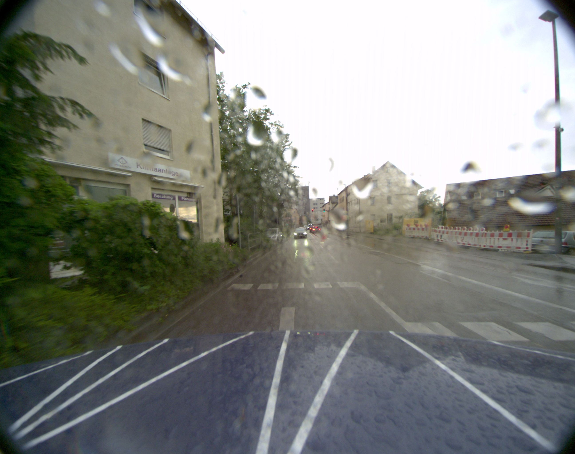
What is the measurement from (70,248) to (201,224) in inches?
286

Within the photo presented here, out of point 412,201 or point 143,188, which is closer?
point 143,188

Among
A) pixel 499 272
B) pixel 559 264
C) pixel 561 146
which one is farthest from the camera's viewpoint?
pixel 499 272

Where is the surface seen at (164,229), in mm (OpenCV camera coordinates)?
(-2469, 2, 4018)

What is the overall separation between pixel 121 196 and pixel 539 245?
18.5m

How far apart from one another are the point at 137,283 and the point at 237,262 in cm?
389

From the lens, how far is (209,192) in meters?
10.6

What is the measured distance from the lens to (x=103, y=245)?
11.0 ft

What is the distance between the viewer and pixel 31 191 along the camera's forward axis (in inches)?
137

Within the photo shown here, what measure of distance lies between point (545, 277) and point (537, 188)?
38156 millimetres

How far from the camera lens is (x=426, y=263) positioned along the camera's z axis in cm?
1789

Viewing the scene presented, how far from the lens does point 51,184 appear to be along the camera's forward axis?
3.82 m

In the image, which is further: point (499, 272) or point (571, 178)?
point (571, 178)

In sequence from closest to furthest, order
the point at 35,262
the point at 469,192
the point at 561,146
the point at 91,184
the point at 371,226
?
the point at 35,262
the point at 91,184
the point at 561,146
the point at 371,226
the point at 469,192

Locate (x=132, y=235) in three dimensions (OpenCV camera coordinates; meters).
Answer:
(-2.63, 0.12, 3.41)

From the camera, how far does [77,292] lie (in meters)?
3.42

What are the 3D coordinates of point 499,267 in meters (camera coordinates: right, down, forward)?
(11.05, 2.02, 10.56)

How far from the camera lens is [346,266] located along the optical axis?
8379 millimetres

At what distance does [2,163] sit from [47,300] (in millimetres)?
1456

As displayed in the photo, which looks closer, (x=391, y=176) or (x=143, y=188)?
(x=143, y=188)

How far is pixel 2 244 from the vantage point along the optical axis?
5.64 ft

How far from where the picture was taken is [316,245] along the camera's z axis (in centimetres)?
1784

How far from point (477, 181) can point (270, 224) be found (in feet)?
129
